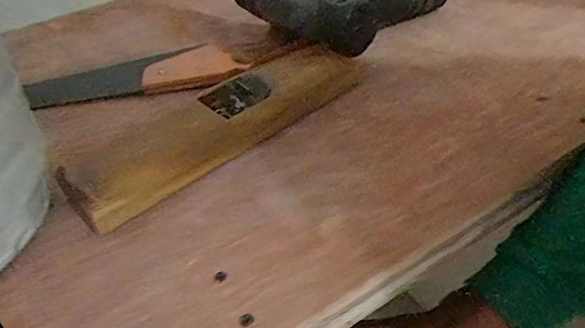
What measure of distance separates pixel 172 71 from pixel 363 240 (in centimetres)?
24.2

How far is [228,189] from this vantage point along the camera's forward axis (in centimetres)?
33.7

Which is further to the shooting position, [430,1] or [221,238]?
[430,1]

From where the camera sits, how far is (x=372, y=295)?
29.3 cm

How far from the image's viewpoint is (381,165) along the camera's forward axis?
0.35 meters

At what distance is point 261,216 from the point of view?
0.32 metres

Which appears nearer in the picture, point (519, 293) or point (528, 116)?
point (519, 293)

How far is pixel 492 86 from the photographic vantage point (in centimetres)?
41.4

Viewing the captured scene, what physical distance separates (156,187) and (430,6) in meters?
0.34

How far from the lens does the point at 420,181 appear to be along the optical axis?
33.6 cm

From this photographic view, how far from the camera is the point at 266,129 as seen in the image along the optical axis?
36.9 cm

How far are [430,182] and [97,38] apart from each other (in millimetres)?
374

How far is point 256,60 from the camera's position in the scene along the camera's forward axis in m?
0.43

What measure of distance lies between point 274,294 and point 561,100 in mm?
284

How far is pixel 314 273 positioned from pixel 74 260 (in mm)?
144

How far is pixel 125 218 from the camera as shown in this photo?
31.7 cm

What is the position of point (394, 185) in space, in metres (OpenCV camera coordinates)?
(0.069, 0.014, 0.335)

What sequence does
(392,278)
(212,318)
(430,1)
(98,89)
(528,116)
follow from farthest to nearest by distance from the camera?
(430,1) > (98,89) > (528,116) > (392,278) > (212,318)

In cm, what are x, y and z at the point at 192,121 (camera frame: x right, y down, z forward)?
(-7.1, -3.0, 35.7)

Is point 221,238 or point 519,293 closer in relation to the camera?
point 221,238

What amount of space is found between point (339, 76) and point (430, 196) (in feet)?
0.45

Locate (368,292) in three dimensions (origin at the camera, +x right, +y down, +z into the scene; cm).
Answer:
(4.4, 7.4, 28.7)

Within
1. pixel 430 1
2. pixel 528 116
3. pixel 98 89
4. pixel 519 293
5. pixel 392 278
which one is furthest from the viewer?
pixel 430 1
